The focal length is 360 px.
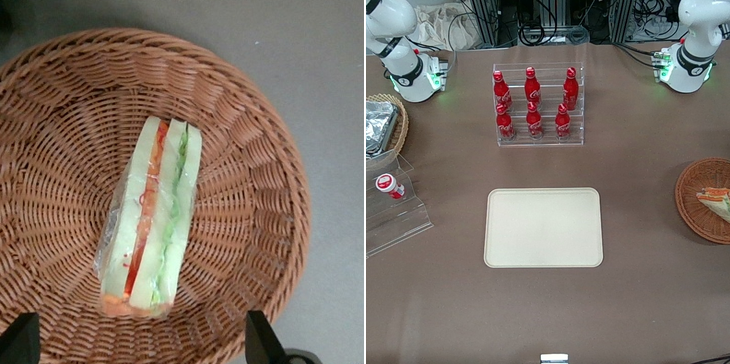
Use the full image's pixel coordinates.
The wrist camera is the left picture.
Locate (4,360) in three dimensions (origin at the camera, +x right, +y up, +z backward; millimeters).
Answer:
(-55, -56, -114)

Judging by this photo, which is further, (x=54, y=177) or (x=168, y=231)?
(x=54, y=177)

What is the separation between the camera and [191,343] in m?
0.319

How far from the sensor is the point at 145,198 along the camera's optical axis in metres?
0.253

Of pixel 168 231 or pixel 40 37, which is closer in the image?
pixel 168 231

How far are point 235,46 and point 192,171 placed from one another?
11.8cm

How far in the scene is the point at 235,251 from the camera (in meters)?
0.329

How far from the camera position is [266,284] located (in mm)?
301

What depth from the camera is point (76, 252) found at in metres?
0.328

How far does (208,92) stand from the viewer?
0.919 ft

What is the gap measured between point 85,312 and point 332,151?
0.899 ft

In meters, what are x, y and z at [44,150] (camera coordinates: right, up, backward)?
(-0.119, 0.027, -0.312)

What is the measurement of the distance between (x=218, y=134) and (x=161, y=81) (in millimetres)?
66

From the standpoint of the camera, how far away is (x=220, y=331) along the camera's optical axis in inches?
12.36

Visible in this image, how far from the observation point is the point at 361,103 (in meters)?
0.309

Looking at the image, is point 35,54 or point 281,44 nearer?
point 35,54

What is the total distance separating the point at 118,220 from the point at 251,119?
0.405 ft
